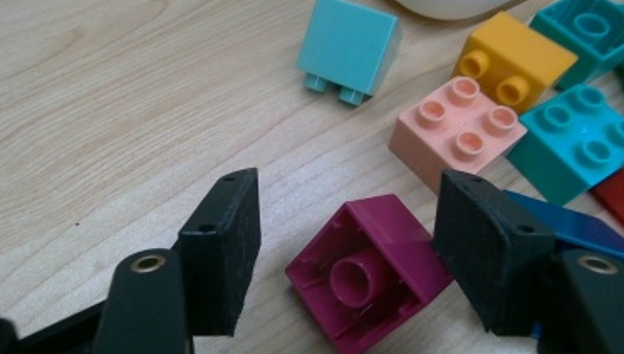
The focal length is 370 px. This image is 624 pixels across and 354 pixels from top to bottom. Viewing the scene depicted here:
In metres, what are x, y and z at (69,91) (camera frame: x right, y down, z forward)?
(-0.102, -0.036, 0.153)

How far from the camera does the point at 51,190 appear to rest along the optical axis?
0.430 ft

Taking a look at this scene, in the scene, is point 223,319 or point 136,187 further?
point 136,187

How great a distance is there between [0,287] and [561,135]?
18.9 centimetres

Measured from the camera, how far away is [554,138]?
4.75 inches

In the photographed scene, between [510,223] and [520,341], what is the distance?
0.062 metres

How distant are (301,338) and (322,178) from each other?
0.178ft

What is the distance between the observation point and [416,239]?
9.2 cm

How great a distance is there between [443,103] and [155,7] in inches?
5.78

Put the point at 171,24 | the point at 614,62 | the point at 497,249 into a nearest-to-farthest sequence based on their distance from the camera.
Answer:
the point at 497,249 < the point at 614,62 < the point at 171,24

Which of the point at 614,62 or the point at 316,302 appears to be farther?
the point at 614,62

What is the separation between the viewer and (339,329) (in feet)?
0.288

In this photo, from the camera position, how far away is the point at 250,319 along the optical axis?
4.36 inches

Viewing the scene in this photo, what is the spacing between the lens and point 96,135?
14.3 cm

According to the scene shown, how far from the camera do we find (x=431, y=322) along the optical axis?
110 mm

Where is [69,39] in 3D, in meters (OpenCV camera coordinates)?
(-0.112, -0.064, 0.168)

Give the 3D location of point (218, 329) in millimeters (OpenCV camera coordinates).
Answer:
(-18, 30, 72)

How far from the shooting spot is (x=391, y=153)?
13.9 centimetres

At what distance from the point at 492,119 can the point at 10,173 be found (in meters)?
0.172

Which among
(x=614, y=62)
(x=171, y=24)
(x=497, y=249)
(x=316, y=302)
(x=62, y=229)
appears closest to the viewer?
(x=497, y=249)

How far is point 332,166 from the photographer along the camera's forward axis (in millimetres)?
136

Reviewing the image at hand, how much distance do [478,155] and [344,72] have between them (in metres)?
0.057
